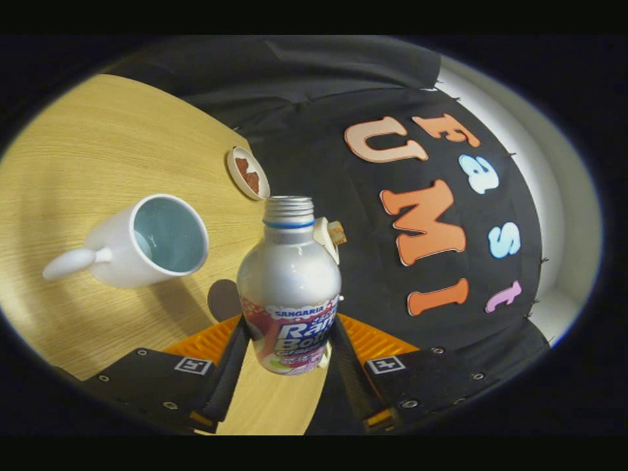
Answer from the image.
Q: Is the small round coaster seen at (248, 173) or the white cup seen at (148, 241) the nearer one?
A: the white cup
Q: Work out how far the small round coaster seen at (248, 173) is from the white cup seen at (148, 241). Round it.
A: about 0.50 m
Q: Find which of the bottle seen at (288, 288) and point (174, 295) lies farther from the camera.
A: point (174, 295)
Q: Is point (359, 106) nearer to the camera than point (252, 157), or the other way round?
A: point (252, 157)
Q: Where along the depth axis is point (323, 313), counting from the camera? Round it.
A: about 0.12 m
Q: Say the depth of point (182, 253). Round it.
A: about 0.17 m
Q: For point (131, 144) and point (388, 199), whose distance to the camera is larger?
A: point (388, 199)
